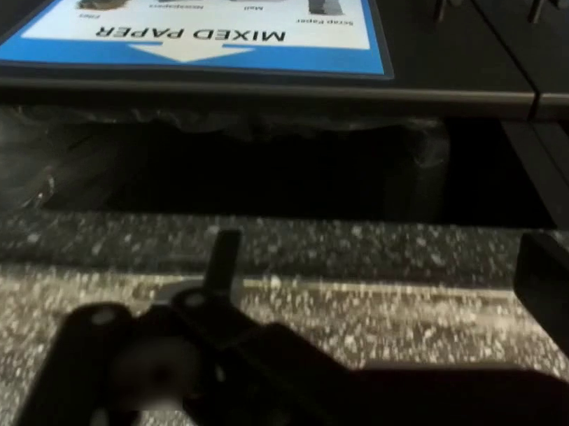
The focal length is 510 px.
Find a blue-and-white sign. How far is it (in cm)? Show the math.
Pixel: (262, 21)
Opposite edges: (36, 14), (378, 26)
Size in the image = √((378 - 36)² + (26 - 14)²) = 342 px
Actual size ≈ 28.5 cm
Depth = focal length · actual size / size in the image = 510 · 28.5 / 342 = 42.5 cm
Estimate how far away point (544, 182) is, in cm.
30.2
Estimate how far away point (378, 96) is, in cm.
33.8
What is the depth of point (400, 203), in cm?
44.0
